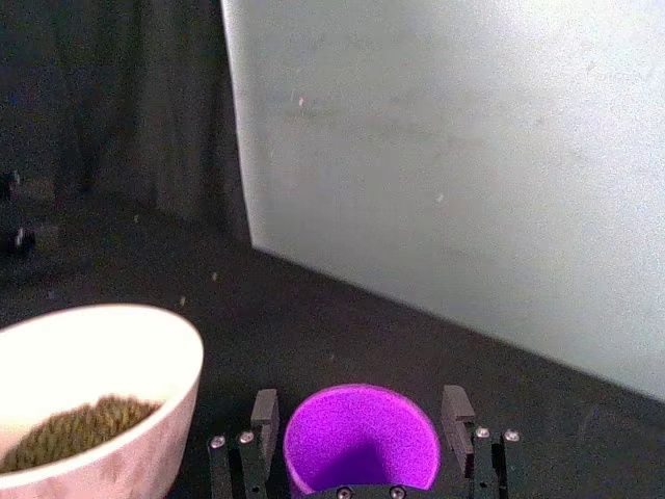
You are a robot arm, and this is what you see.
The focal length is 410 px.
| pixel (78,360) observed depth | 25.9 cm |
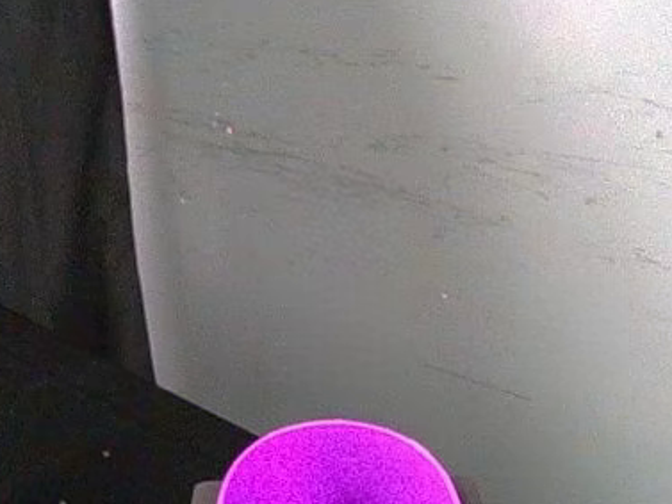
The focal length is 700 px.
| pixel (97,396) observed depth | 60.9 cm |
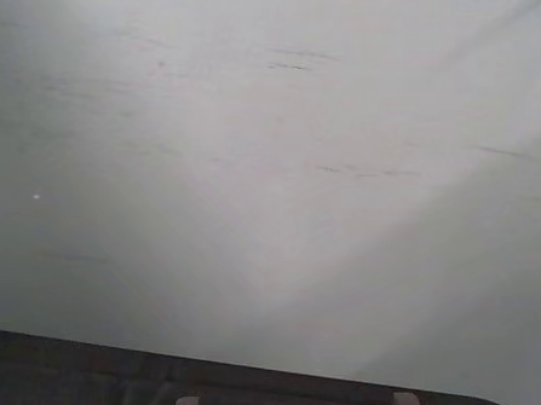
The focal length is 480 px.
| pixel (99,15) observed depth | 63.1 cm |
